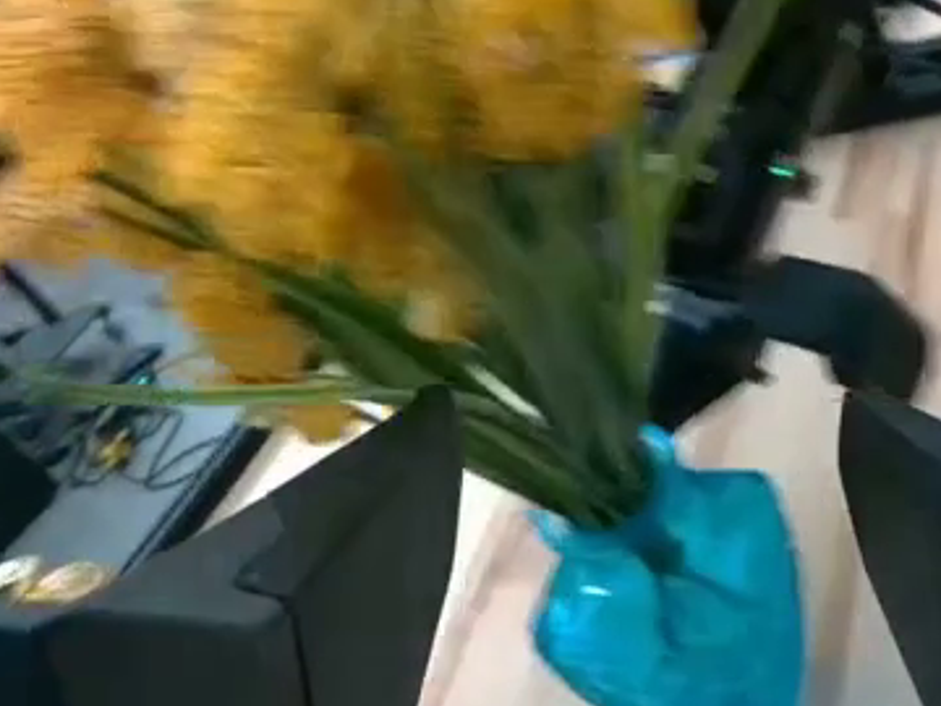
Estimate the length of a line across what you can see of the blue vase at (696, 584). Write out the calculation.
Real size ≈ 7.6 cm
Endpoints: (550, 584), (798, 584)
Size in pixels = 798 − 550 = 248 px
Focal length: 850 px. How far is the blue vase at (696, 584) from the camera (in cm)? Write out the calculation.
Distance = focal length × real size ÷ size in pixels = 850 × 7.6 ÷ 248 = 26.0 cm
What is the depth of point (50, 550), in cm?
231.9
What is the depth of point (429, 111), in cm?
11.3
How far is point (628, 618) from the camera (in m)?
0.242
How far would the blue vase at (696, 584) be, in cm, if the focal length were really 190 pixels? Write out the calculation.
Distance = focal length × real size ÷ size in pixels = 190 × 7.6 ÷ 248 = 5.8 cm
